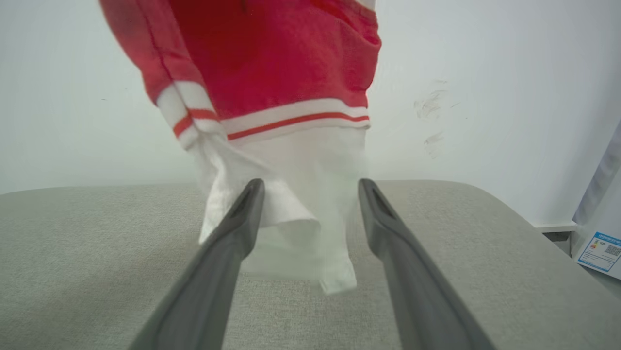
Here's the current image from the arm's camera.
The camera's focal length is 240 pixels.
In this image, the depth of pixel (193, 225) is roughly 0.336 m.
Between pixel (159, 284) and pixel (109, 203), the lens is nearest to pixel (159, 284).
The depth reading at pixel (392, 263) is 0.071 m.
